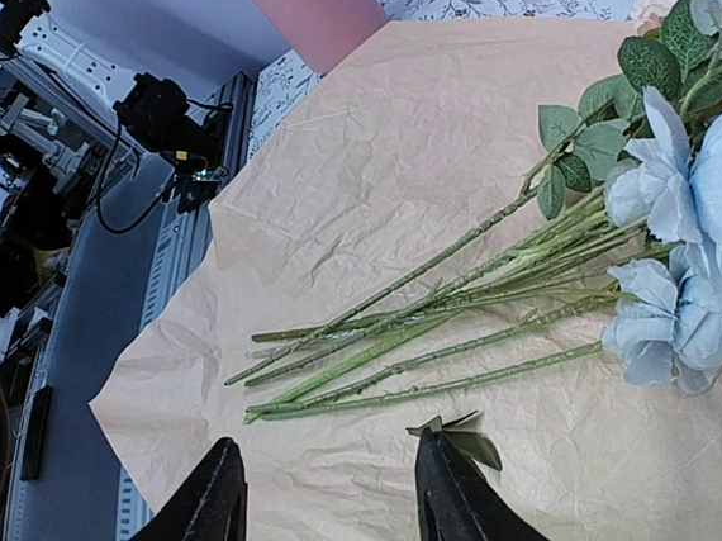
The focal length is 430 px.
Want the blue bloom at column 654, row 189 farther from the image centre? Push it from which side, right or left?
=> left
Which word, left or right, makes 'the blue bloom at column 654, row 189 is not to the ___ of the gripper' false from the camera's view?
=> right
